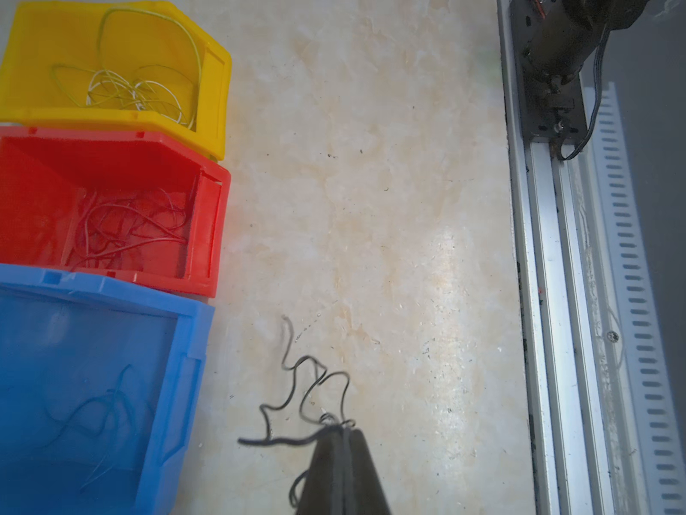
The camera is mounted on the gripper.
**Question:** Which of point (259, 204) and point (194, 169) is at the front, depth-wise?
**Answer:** point (194, 169)

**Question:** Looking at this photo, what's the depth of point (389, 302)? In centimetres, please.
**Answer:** about 28.7 cm

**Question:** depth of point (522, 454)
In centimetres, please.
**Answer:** about 25.8 cm

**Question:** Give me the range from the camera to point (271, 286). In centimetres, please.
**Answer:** about 28.4 cm

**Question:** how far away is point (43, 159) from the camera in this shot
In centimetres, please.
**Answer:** about 24.6 cm

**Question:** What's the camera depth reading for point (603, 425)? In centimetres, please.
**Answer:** about 26.7 cm

